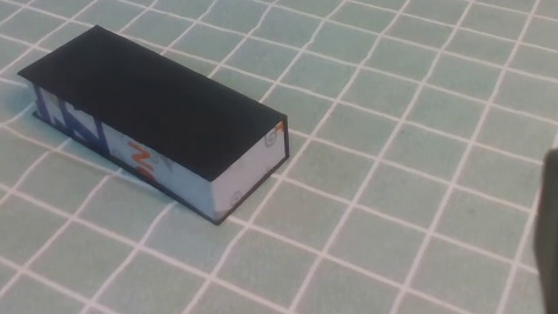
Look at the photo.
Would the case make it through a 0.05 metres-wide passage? no
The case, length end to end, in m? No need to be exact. Approximately 0.17 metres.
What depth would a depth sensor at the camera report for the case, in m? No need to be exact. It's 0.44 metres away.
